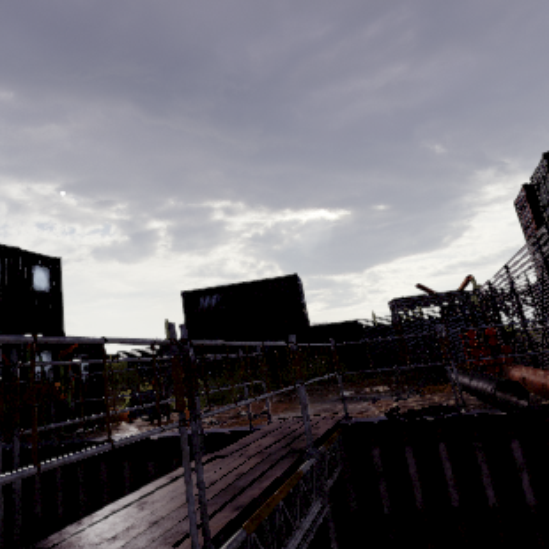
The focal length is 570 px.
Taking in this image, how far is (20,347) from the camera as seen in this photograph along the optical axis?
1582cm

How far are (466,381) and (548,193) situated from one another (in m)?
6.37

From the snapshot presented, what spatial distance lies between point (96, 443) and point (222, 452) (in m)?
4.47

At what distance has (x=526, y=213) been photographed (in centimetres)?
1899

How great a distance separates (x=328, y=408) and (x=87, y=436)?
5321mm

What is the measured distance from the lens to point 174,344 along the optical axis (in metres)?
3.88

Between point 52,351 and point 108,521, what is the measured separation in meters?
13.8

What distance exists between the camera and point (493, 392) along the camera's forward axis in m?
9.76

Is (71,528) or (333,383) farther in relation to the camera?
(333,383)

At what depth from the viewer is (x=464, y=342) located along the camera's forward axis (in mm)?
18434

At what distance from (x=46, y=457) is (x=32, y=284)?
6836 mm

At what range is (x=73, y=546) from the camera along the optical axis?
4.22m

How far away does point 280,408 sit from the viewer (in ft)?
52.0

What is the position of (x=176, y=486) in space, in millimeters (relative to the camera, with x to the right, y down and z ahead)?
(-1062, 2132, 6187)

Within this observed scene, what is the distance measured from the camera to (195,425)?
4.01 meters

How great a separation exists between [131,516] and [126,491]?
6.61m

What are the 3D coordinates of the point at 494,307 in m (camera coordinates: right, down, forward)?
(6.31, 0.79, 18.77)

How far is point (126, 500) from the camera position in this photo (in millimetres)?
5566

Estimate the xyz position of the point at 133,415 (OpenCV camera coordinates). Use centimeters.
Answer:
(-365, 351, 1476)
